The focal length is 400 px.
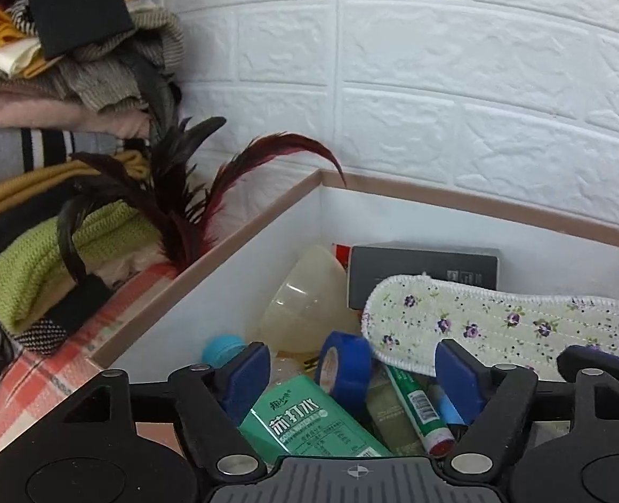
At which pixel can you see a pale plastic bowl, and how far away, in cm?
(306, 296), 27.9 cm

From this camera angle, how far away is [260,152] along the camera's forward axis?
1.056 feet

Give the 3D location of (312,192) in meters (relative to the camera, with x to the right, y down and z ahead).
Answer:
(0.002, -0.051, 0.347)

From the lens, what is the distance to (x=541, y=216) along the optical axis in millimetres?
281

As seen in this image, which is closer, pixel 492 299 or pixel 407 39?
pixel 492 299

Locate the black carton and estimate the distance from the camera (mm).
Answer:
[423,264], 249 mm

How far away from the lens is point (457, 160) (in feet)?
0.974

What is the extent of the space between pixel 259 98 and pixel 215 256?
0.594 ft

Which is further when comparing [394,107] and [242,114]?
[242,114]

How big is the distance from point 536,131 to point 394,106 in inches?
4.48

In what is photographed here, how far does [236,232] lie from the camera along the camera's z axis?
0.262 meters

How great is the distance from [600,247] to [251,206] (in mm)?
336

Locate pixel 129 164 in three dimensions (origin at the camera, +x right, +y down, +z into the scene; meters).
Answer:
(-0.183, -0.087, 0.366)

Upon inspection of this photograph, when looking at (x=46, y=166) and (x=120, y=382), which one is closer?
(x=120, y=382)

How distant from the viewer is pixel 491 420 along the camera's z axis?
0.069m

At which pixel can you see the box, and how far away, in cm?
(253, 232), 27.7 cm

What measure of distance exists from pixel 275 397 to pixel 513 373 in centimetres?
13.9

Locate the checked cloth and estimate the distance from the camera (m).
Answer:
[29,403], 0.268 m

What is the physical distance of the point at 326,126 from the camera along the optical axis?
0.336 m

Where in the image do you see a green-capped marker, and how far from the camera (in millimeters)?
[416, 406], 206 millimeters

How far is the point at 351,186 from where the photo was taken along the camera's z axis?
349 millimetres

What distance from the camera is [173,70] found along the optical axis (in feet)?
1.086
